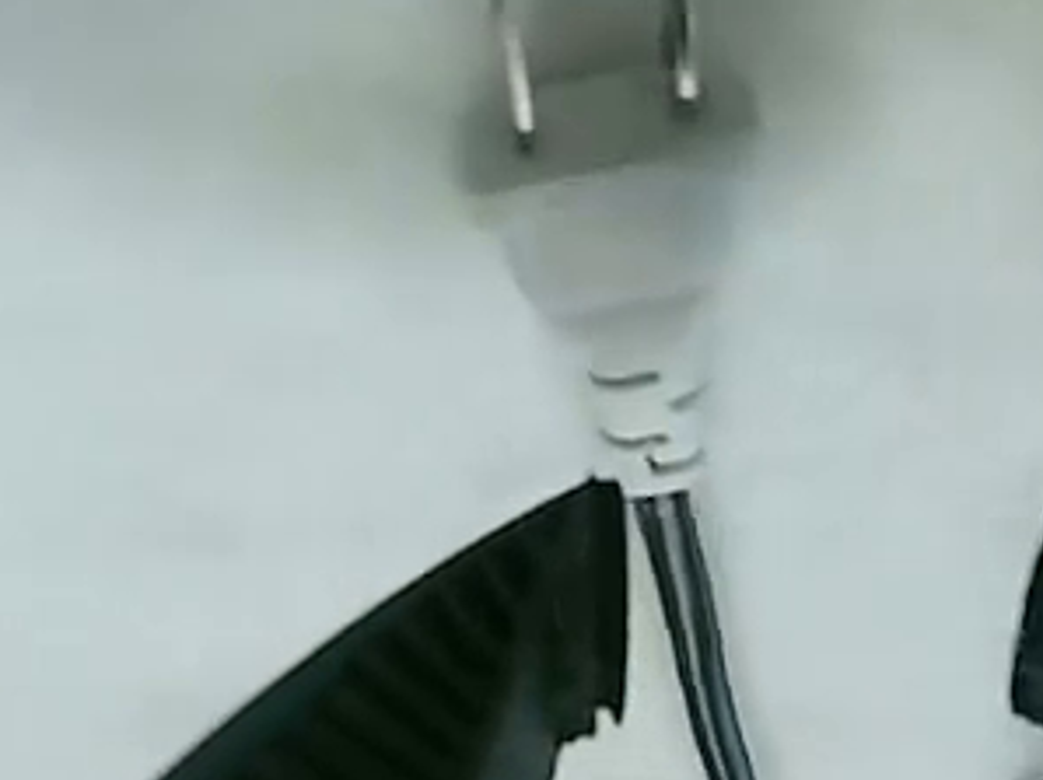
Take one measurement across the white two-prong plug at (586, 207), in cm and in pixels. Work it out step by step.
Real size ≈ 2.2 cm
Opposite edges: (474, 194), (732, 224)
Size in the image = sqrt((732 - 474)^2 + (224 - 194)^2) = 260 px
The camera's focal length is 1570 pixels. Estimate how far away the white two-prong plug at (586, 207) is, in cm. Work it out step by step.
Distance = focal length * real size / size in the image = 1570 * 2.2 / 260 = 13.3 cm
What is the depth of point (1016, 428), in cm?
15.6
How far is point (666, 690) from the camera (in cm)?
16.7
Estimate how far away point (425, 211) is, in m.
0.13
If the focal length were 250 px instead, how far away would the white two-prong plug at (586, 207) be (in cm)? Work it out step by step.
Distance = focal length * real size / size in the image = 250 * 2.2 / 260 = 2.1 cm
